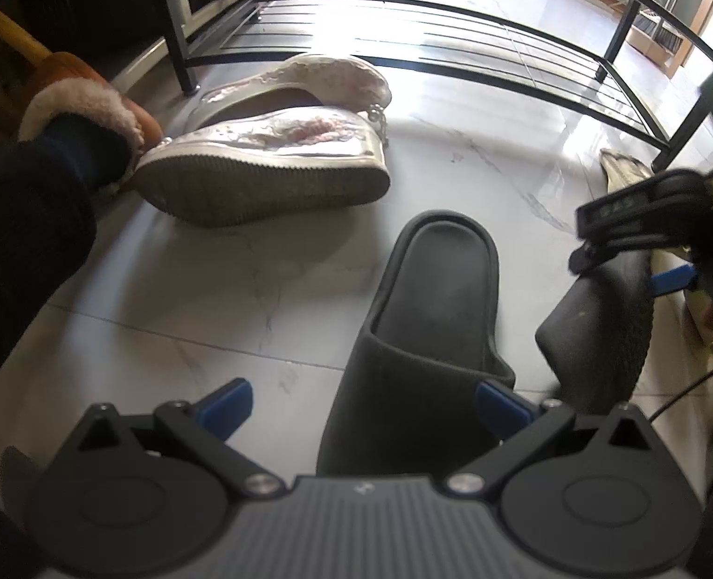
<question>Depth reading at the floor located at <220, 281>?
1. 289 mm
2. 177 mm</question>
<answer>1. 289 mm</answer>
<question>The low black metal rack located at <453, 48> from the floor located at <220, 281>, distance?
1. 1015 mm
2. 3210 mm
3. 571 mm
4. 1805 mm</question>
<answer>3. 571 mm</answer>
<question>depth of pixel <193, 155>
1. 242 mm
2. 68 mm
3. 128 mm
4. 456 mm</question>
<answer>1. 242 mm</answer>
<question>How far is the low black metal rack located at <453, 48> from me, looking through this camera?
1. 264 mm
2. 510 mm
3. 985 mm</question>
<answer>2. 510 mm</answer>
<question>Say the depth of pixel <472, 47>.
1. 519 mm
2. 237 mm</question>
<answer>1. 519 mm</answer>
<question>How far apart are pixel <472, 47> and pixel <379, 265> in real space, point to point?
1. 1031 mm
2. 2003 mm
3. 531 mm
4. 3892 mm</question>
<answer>3. 531 mm</answer>
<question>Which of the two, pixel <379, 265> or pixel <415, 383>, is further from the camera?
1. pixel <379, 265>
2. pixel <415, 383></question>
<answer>1. pixel <379, 265></answer>
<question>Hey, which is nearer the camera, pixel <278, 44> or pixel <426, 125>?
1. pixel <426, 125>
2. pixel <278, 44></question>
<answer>1. pixel <426, 125></answer>
